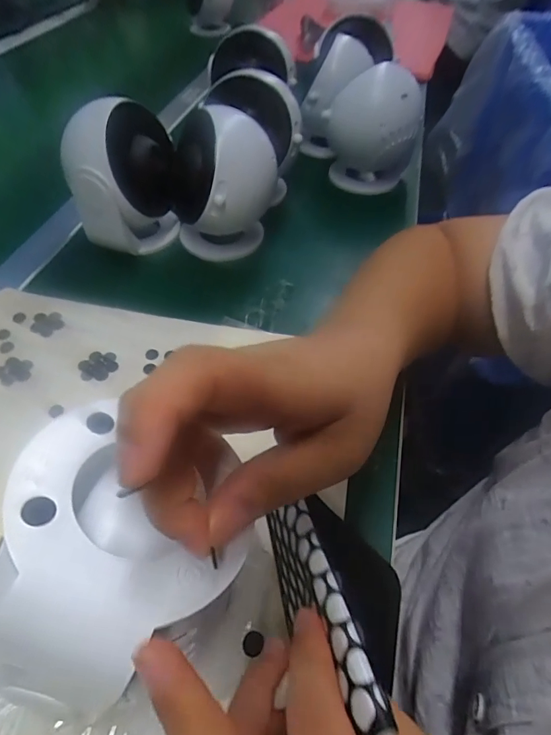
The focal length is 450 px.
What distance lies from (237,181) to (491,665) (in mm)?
376

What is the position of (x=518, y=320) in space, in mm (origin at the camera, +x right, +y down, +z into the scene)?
(143, -27, 265)

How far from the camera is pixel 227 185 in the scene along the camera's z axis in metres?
0.382

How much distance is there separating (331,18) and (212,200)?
0.951 meters

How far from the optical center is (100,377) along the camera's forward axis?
350 millimetres

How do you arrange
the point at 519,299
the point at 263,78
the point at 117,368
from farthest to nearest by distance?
the point at 263,78 → the point at 117,368 → the point at 519,299

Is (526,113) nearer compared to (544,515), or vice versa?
(544,515)

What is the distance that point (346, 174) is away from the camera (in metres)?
0.569

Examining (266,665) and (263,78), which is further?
(263,78)

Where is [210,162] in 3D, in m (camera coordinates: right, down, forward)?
(-0.058, -0.184, 0.404)

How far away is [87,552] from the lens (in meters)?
0.144

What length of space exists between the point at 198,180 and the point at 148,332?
0.154 meters

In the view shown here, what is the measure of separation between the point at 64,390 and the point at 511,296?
1.032ft

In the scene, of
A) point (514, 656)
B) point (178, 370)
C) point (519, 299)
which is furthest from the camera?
point (519, 299)

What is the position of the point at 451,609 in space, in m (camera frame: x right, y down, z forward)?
(0.117, 0.160, 0.298)

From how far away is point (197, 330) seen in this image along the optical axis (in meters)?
0.381

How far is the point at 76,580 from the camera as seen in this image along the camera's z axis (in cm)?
13.9

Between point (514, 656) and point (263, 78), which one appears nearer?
point (514, 656)

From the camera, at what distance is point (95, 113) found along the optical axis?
38.8 centimetres

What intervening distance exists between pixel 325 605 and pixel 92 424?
109mm

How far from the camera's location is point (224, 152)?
1.230ft

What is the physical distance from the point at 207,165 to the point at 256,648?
1.227 ft

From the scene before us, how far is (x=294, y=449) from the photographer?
0.155 m
